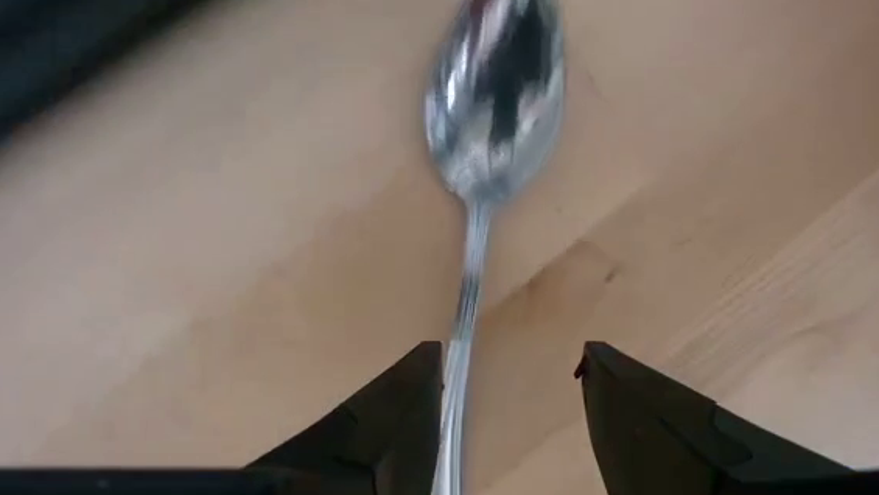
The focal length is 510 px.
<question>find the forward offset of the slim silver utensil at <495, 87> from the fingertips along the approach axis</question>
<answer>54 mm from the fingertips.</answer>
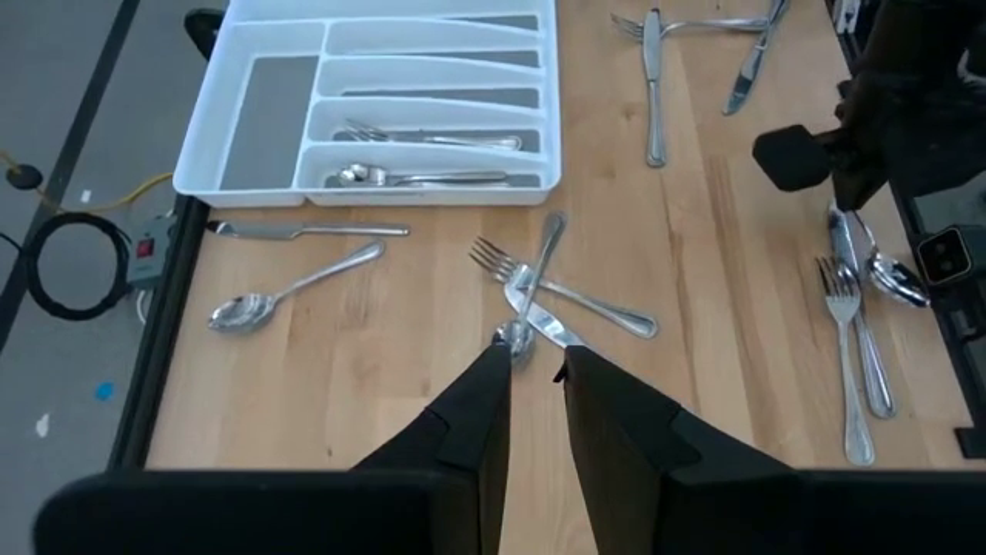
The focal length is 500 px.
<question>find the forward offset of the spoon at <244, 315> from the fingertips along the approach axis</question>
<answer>336 mm from the fingertips.</answer>
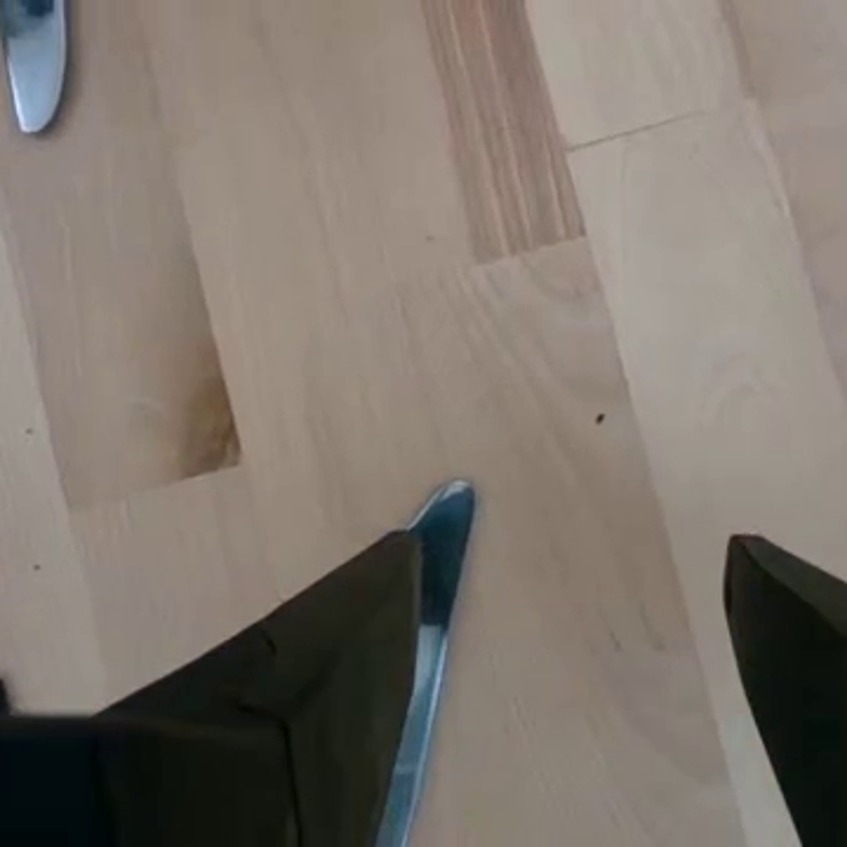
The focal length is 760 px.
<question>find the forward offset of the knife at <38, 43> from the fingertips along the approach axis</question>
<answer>112 mm from the fingertips.</answer>
